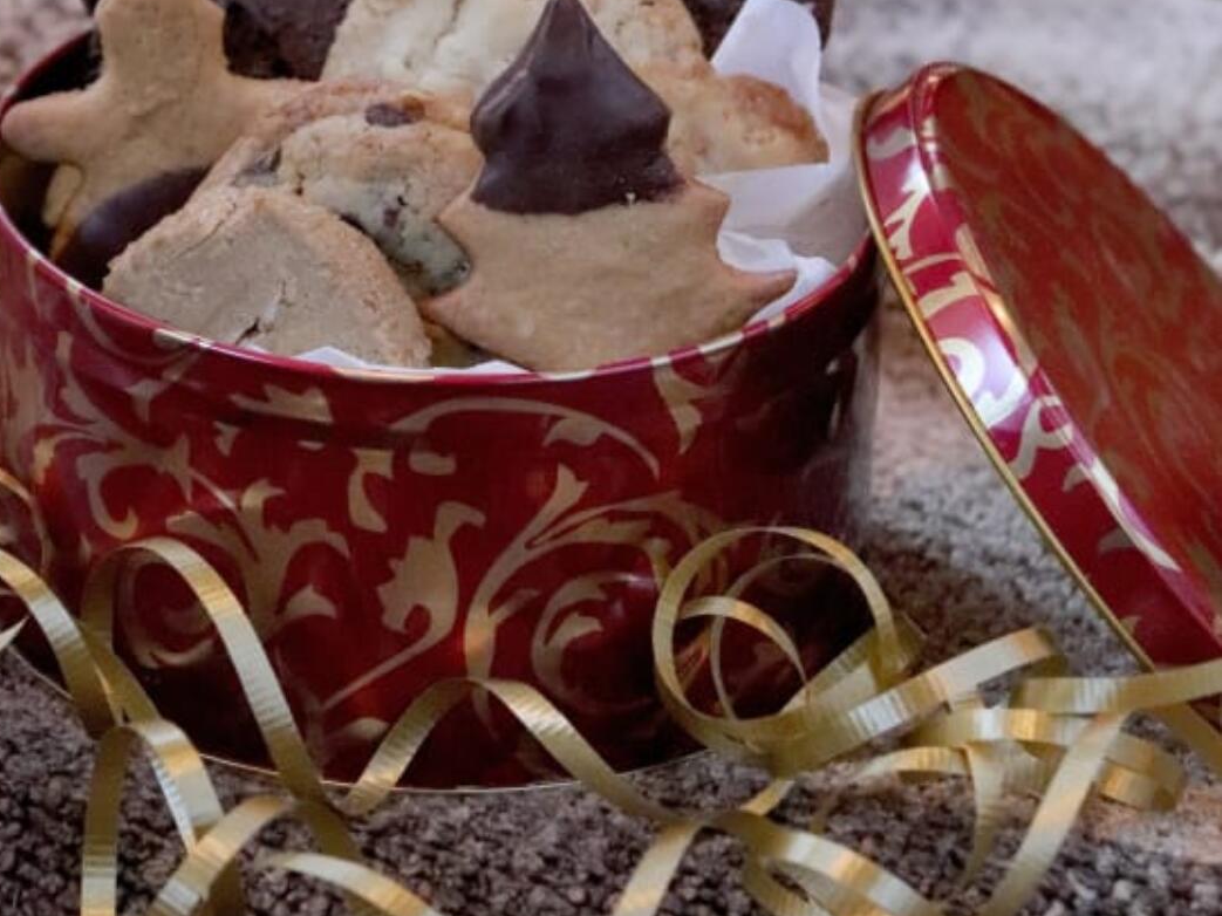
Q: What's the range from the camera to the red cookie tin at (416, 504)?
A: Roughly 0.636 metres.
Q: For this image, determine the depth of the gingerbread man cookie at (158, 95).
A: About 0.696 metres from the camera.
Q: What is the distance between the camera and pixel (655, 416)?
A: 0.638 metres from the camera.
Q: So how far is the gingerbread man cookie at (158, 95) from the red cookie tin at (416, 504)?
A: It's about 0.109 metres.
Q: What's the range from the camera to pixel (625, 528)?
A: That's 0.646 metres.
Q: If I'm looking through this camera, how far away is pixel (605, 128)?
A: I'd say 0.647 metres.
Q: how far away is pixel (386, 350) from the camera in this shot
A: 0.642 metres.
